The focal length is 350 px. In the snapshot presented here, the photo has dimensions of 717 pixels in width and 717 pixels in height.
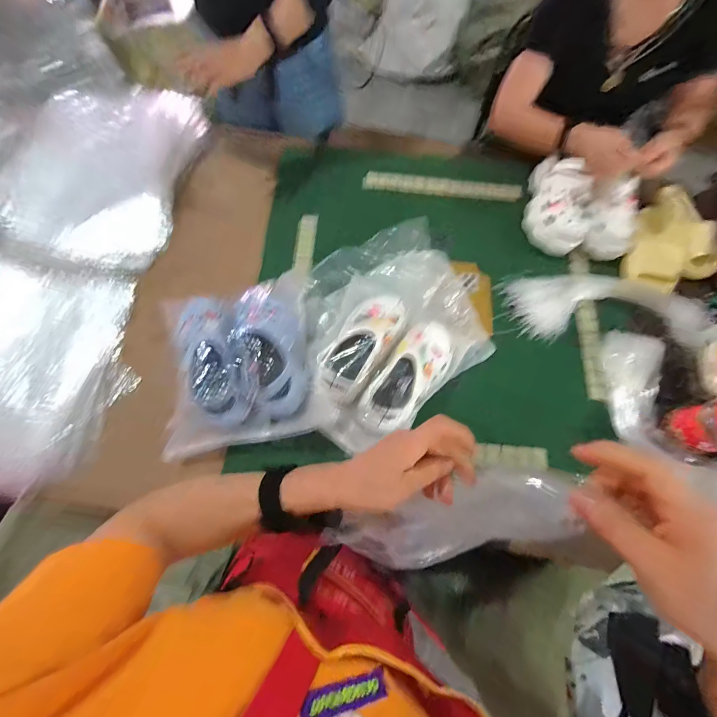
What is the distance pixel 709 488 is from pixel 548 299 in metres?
0.490

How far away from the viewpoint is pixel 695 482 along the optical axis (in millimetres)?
716

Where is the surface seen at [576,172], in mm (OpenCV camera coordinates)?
(504, -429, 805)

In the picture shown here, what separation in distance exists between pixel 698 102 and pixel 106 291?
1458 mm

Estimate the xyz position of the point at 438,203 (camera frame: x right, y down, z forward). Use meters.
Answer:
(0.241, -0.462, 1.040)

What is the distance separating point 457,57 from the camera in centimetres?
181.6

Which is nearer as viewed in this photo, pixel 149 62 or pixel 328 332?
pixel 328 332

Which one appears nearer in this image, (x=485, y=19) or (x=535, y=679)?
(x=535, y=679)

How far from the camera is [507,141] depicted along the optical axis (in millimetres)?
946

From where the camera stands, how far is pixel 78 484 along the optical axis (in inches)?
26.01

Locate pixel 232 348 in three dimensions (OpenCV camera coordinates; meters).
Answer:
(-0.226, -0.018, 0.625)

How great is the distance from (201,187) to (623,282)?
1.063 meters

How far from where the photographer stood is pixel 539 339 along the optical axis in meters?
0.783

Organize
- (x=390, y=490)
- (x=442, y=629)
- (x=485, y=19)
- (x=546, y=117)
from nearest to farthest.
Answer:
1. (x=390, y=490)
2. (x=546, y=117)
3. (x=442, y=629)
4. (x=485, y=19)

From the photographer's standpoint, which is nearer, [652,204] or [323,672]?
[323,672]

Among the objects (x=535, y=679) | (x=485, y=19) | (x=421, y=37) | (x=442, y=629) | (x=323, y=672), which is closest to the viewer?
(x=323, y=672)

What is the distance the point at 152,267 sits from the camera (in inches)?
31.30

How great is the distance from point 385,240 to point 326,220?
0.880 feet

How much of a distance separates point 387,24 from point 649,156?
1952 mm

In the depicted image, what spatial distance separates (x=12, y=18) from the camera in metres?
0.611

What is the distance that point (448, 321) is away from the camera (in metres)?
0.736

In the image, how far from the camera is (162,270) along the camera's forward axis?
806 mm

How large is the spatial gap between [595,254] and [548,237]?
11.8 centimetres
